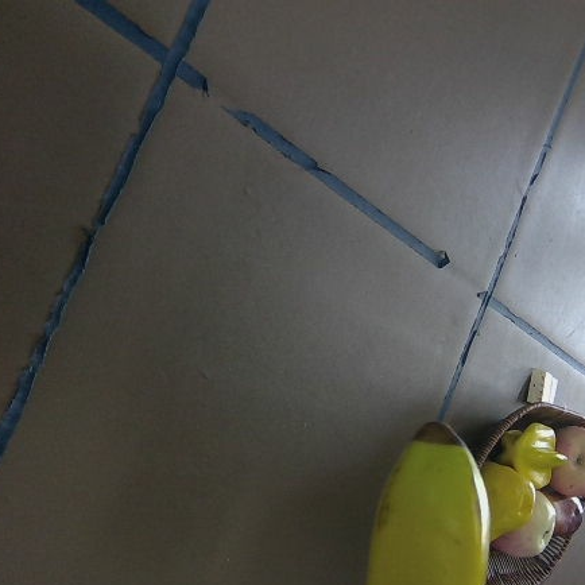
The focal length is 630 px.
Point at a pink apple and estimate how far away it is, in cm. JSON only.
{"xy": [582, 472], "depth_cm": 73.2}
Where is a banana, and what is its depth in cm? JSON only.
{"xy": [430, 535], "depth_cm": 12.5}
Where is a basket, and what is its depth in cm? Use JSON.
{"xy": [511, 576], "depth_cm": 72.6}
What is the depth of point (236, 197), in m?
0.41
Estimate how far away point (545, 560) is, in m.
0.79
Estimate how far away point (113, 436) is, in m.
0.38
